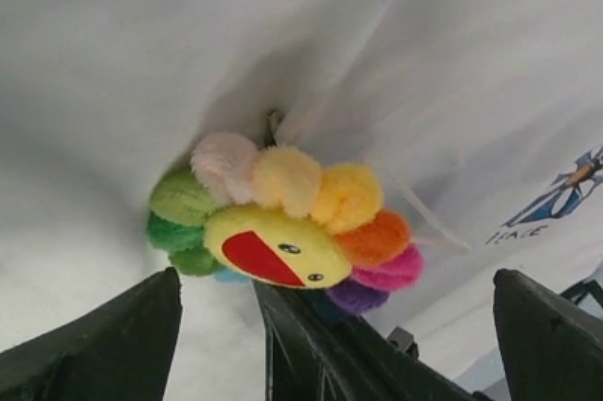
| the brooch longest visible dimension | 7.0 cm |
